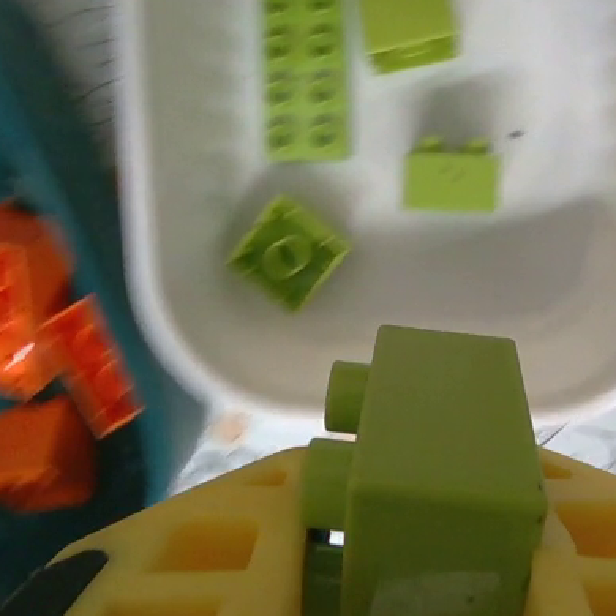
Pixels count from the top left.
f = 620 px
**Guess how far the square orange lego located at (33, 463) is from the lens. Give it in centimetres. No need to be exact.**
I'd say 23 centimetres.

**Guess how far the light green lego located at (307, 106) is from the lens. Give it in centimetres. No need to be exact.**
I'd say 23 centimetres.

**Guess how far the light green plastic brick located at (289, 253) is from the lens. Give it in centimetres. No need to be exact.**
I'd say 22 centimetres.

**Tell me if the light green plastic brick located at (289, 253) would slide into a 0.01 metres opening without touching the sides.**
No.

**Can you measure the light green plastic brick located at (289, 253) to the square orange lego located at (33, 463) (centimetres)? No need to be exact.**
Roughly 12 centimetres in a straight line.

